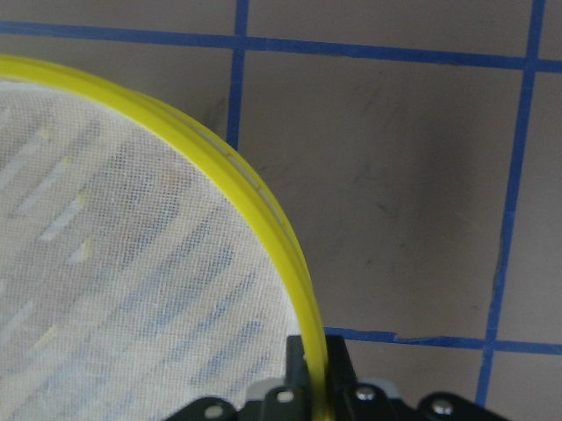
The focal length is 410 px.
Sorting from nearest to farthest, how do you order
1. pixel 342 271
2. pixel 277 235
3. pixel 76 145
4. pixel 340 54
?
pixel 277 235
pixel 76 145
pixel 340 54
pixel 342 271

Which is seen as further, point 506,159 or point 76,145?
point 506,159

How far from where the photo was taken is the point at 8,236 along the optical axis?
0.534ft

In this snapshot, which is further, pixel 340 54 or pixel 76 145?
pixel 340 54

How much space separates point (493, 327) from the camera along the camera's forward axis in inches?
13.80

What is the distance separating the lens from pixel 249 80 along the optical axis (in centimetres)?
32.7

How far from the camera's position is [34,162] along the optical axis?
0.515 feet

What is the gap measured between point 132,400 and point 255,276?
80 mm

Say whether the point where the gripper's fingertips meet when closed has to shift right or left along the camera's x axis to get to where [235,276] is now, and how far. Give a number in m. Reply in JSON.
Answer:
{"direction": "left", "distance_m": 0.030}

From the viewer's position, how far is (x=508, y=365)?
0.355 metres

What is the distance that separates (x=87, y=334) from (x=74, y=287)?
2.1 cm

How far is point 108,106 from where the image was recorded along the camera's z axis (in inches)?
4.87

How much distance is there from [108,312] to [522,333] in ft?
1.116

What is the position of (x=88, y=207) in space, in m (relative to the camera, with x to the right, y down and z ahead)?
(-0.078, 0.000, 0.160)

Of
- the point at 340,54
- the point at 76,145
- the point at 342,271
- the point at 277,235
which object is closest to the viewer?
the point at 277,235

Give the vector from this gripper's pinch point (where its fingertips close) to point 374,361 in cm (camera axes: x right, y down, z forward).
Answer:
(6.7, 7.5, 19.6)

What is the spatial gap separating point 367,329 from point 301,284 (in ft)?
0.808

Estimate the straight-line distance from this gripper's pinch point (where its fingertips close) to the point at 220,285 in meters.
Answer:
0.047

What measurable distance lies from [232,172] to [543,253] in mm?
323

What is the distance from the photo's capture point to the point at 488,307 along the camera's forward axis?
0.348 meters

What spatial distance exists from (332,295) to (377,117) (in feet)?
0.506

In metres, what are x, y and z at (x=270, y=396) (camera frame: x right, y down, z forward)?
(-0.005, 0.053, 0.113)

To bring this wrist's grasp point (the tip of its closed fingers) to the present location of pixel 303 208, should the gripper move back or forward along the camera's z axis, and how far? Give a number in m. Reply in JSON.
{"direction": "forward", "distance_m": 0.180}

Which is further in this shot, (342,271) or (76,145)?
(342,271)

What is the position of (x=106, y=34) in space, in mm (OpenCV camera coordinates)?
(-144, -139, 325)

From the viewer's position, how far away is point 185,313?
164 millimetres

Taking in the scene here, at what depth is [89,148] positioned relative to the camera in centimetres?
15.5
